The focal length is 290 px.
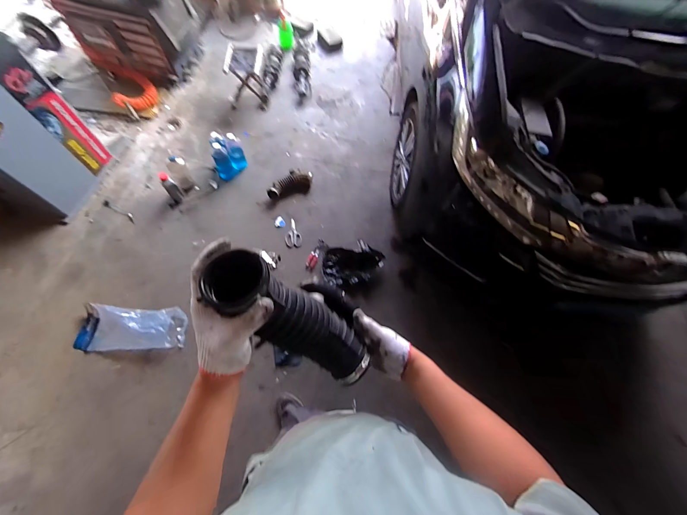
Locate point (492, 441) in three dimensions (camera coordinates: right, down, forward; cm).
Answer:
(23.1, 28.5, 45.5)

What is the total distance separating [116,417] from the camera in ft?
4.68

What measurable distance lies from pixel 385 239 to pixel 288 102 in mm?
1339

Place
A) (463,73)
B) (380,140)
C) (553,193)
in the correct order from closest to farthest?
1. (553,193)
2. (463,73)
3. (380,140)

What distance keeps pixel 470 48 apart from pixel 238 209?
5.098 ft

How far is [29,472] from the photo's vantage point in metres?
1.29

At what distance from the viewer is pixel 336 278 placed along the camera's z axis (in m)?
1.66

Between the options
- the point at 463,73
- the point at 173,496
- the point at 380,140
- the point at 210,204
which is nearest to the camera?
the point at 173,496

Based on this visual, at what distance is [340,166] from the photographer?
207.1 centimetres

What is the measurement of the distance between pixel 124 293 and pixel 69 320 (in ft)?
0.82

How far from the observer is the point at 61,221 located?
1.72 meters

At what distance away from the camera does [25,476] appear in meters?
1.27

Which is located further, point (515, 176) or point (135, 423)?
point (135, 423)

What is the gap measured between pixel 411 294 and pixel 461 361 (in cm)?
46.8

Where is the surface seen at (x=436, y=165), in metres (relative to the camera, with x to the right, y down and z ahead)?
(0.426, -0.422, 1.351)

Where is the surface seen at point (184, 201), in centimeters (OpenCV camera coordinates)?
(-100.5, -35.2, 184.8)

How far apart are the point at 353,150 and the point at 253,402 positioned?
171.2 centimetres

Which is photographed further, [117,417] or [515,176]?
[117,417]

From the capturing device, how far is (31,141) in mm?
1464

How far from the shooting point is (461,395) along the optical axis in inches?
19.47

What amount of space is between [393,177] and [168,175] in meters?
1.38

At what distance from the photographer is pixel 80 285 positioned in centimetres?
154.8

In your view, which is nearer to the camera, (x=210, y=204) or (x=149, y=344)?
(x=149, y=344)
